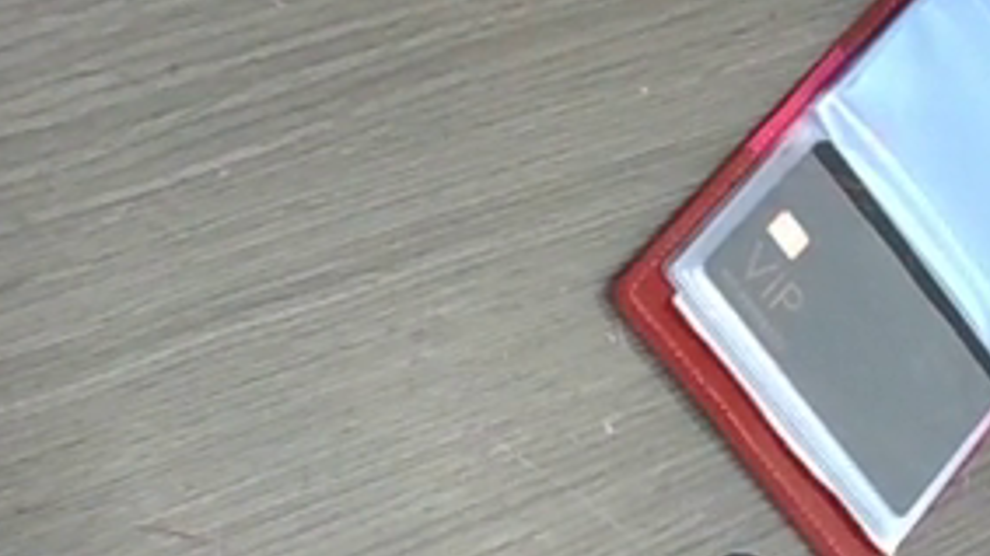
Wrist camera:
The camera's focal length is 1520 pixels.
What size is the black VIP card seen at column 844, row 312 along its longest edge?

8.5 cm

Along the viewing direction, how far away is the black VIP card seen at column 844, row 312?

38.3 cm

